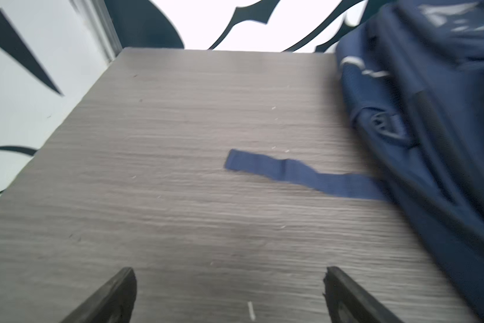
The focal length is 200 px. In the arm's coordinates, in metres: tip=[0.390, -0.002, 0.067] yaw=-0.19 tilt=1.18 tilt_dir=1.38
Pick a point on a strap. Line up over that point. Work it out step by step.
Strap: at (354, 185)
Where the gripper would land: (226, 301)
Error right in the picture: about 0.121 m
Error up in the picture: about 0.086 m
Picture right, in the arm's axes = (cos(yaw), sin(yaw)) = (cos(-0.19), sin(-0.19)) = (0.982, -0.189)
Picture up, in the arm's axes = (-sin(yaw), cos(yaw)) = (0.189, 0.982)
Move = error right * picture right + error up * picture up = 0.121 * (0.982, -0.189) + 0.086 * (0.189, 0.982) = (0.135, 0.062) m
Goal = tip + move = (0.390, -0.002) + (0.135, 0.062) = (0.525, 0.060) m
Distance to move = sqrt(0.135^2 + 0.062^2) = 0.149 m
Lined up before the move (within 0.02 m)? 0.149 >= 0.02, so no
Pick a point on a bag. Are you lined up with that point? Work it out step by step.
Bag: at (421, 59)
Where the gripper would land: (226, 301)
Error right in the picture: about 0.202 m
Error up in the picture: about 0.188 m
Picture right, in the arm's axes = (cos(yaw), sin(yaw)) = (cos(-0.19), sin(-0.19)) = (0.982, -0.189)
Picture up, in the arm's axes = (-sin(yaw), cos(yaw)) = (0.189, 0.982)
Move = error right * picture right + error up * picture up = 0.202 * (0.982, -0.189) + 0.188 * (0.189, 0.982) = (0.234, 0.146) m
Goal = tip + move = (0.390, -0.002) + (0.234, 0.146) = (0.624, 0.144) m
Distance to move = sqrt(0.234^2 + 0.146^2) = 0.276 m
Lined up (within 0.02 m)? 0.276 >= 0.02, so no
